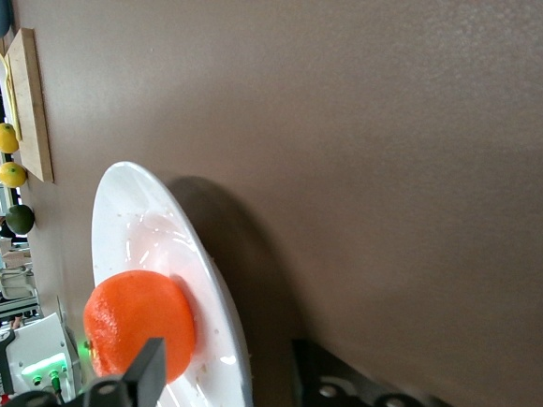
How far is the plate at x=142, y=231 from where the picture was taken (cm)?
24.9 centimetres.

how far left-right is the plate relative to the hand
(Unit: cm)
Left 6.4 centimetres.

Horizontal alignment with the orange at x=136, y=306 requires moving which way, left or right?
Left.

Quick one: in the hand's frame, is the orange at x=136, y=306 up or down from the tool line, and how far (cm)?
Up 1.0 centimetres.

In the wrist cam view, is the plate up or down from where the gripper points, and by how much (cm)?
Up 4.6 centimetres.

